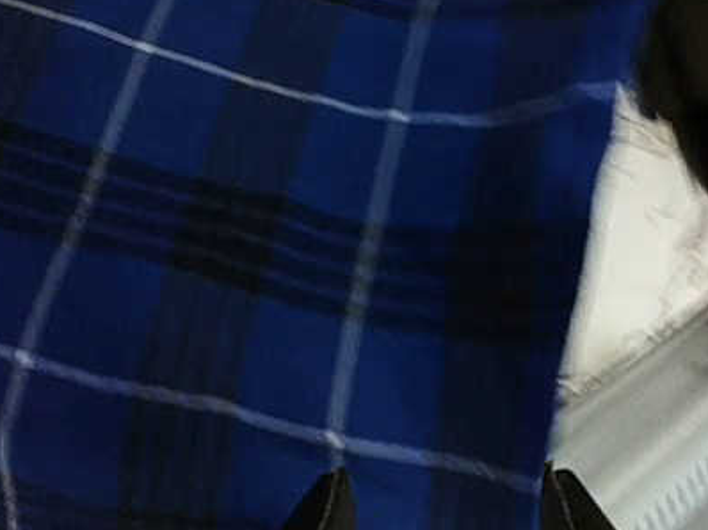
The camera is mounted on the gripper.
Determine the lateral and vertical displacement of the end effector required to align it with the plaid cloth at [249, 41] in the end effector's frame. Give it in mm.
You'd move 76 millimetres to the left and 47 millimetres up.
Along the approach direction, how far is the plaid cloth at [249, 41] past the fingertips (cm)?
About 16.2 centimetres along the axis.
